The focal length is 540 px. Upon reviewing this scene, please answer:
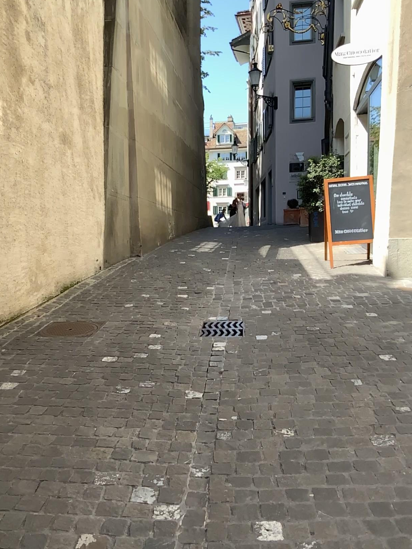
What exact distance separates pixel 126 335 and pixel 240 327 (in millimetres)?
968

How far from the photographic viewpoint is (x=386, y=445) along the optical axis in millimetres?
2525

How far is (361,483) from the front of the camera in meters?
2.25

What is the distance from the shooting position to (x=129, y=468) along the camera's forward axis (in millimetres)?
2409

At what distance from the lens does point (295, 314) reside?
4.92m

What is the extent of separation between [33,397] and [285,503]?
1696 mm

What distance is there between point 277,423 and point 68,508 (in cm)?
118

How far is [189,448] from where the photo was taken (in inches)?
102

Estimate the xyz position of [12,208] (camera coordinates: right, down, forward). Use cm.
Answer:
(-174, -59, 485)

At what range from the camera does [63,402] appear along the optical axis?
309 centimetres

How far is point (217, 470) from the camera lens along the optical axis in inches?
94.4

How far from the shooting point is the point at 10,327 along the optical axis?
4.66 meters

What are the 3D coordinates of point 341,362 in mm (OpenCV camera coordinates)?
(917, 599, 3654)

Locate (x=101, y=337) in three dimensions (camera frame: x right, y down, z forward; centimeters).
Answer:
(-86, 52, 438)

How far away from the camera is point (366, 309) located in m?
4.93

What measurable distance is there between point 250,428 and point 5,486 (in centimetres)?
121
